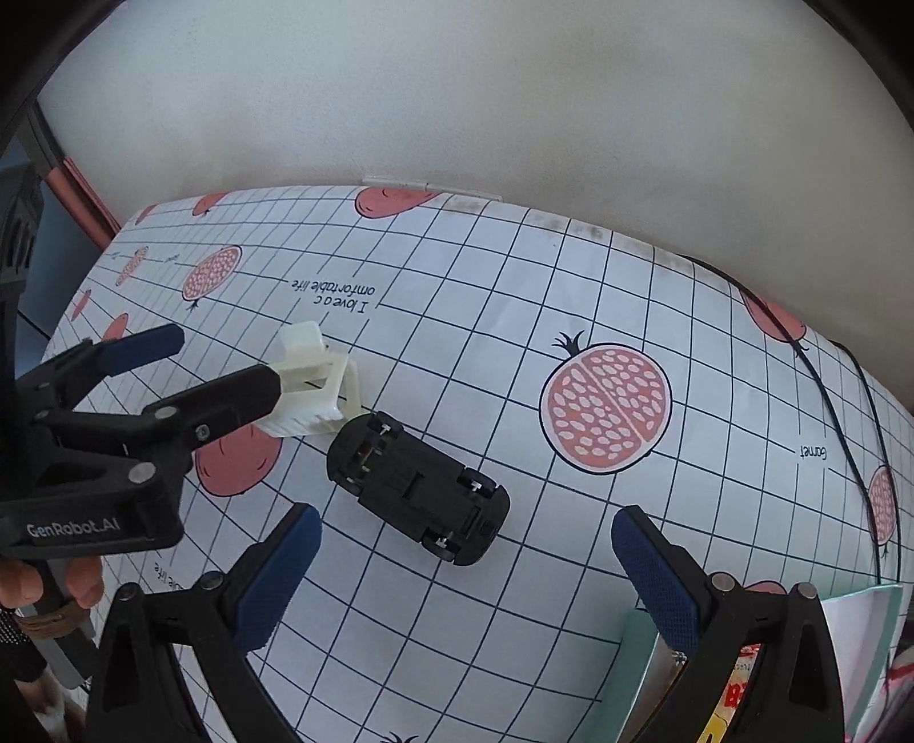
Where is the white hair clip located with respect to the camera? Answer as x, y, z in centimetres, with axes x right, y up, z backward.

(-6.7, 0.6, -14.4)

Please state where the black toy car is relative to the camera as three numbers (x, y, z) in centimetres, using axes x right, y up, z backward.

(-1.7, -3.2, -12.5)

